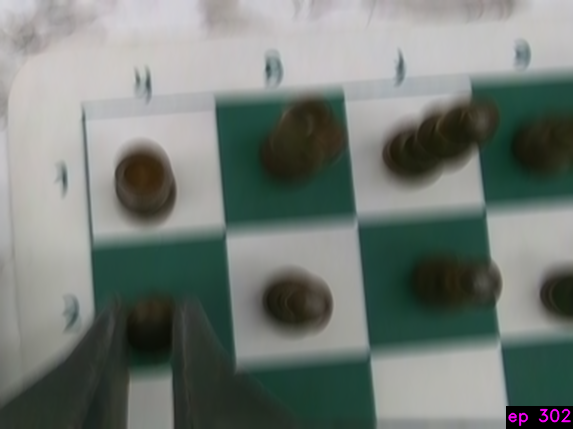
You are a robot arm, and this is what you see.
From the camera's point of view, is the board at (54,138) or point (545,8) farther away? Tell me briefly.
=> Farther: point (545,8)
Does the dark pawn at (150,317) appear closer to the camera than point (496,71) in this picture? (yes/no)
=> yes
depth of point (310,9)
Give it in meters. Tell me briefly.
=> Approximately 0.193 m.
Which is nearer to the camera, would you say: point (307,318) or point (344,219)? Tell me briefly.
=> The closer one is point (307,318).
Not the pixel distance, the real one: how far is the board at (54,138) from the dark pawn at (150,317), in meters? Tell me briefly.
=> Estimated: 0.061 m.
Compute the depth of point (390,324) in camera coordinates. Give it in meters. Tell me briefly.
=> I'd estimate 0.184 m.
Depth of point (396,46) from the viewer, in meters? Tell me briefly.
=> It's about 0.194 m away.
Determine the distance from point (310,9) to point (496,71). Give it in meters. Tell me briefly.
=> 0.057 m or so.
